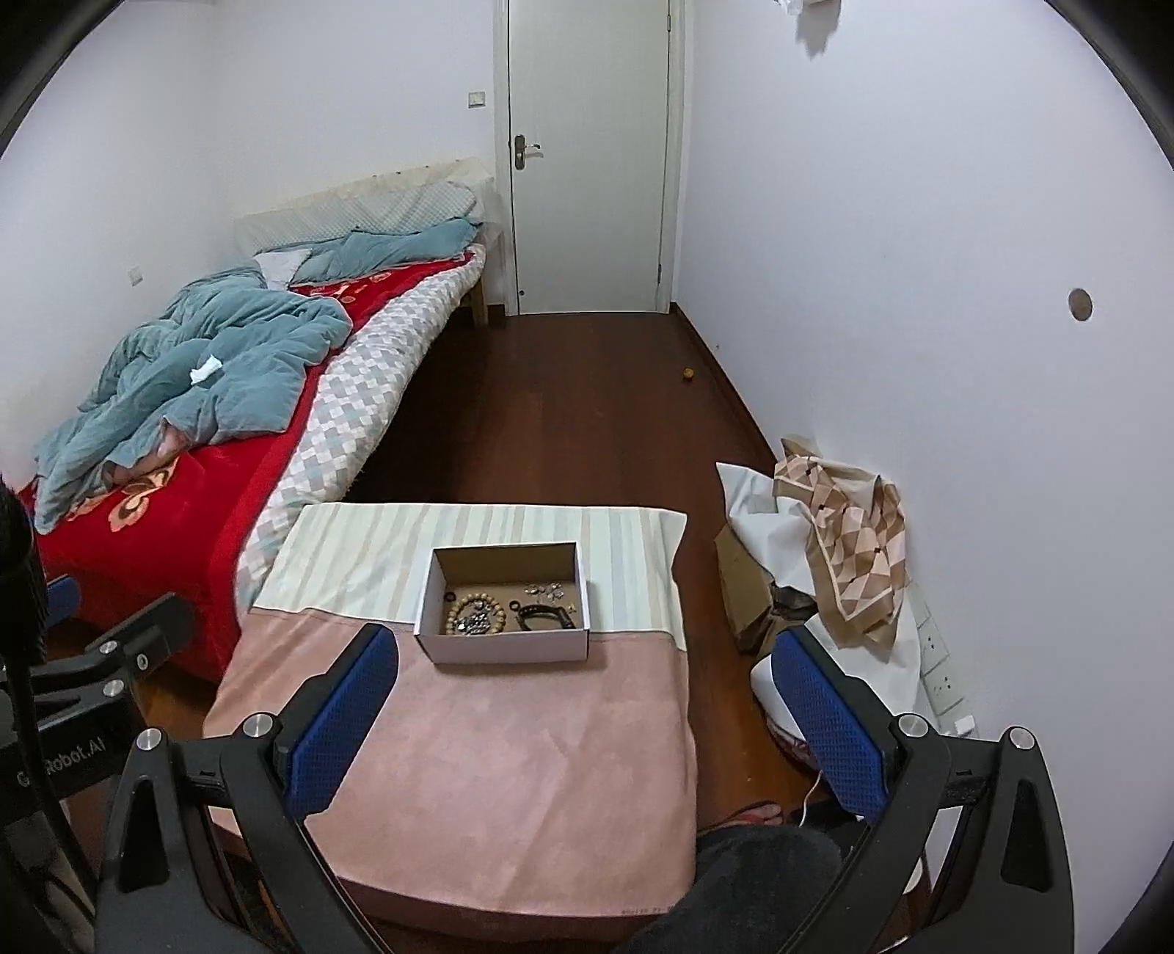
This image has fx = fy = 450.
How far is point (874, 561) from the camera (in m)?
0.712
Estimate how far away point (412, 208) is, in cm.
181.7
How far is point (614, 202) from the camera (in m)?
1.999
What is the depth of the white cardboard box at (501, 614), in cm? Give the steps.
True size ≈ 14.0 cm
Edges: (499, 545), (503, 664)
Apparent size = √((503 − 499)² + (664 − 545)²) = 119 px
Depth = focal length × true size ÷ apparent size = 450 × 14.0 ÷ 119 = 52.9 cm
